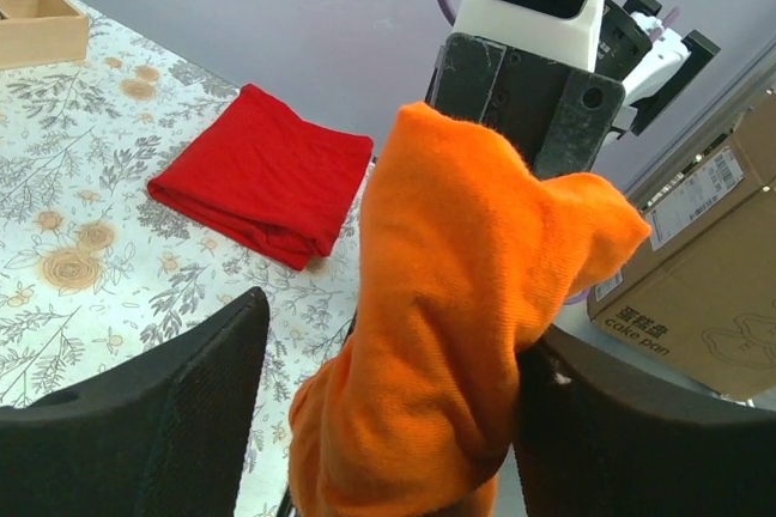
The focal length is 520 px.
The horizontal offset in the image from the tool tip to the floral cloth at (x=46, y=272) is 0.273 metres left.
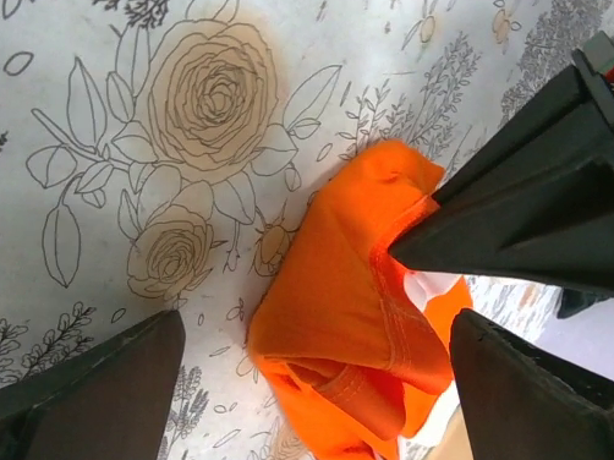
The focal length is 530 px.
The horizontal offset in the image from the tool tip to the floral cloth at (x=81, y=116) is 0.046 metres left.
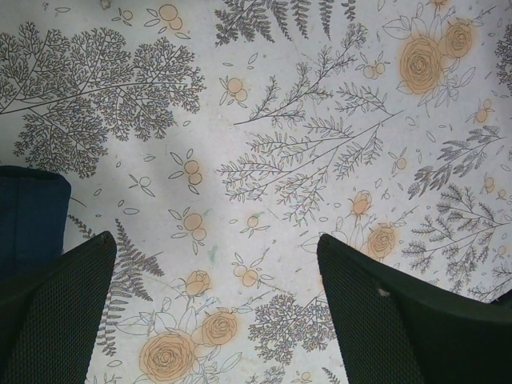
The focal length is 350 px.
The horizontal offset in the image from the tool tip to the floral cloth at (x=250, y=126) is 0.021 metres right.
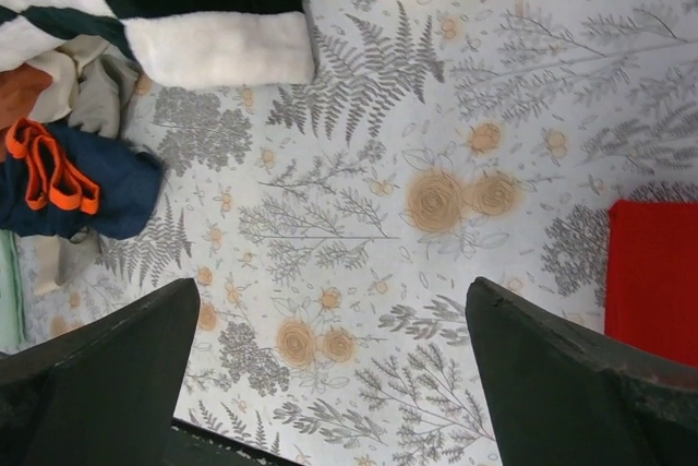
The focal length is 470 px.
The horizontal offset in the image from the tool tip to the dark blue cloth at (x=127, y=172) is 0.203 metres left.
